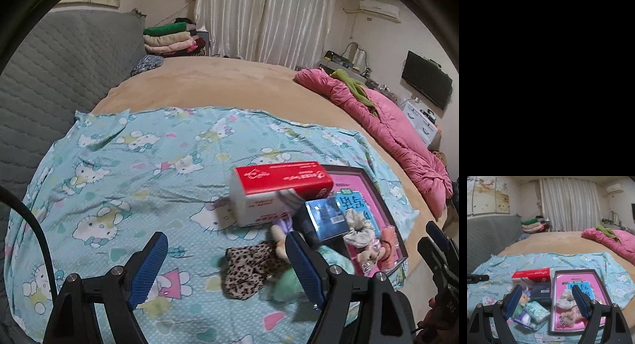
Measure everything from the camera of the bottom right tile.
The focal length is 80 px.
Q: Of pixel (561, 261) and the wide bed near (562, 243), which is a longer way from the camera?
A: The wide bed near (562, 243)
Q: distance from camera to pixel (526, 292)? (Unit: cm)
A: 29.8 cm
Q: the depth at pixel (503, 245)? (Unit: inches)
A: 41.4 in
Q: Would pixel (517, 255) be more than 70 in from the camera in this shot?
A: No
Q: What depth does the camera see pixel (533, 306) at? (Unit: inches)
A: 8.6 in
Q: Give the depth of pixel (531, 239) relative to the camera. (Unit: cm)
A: 131.0 cm
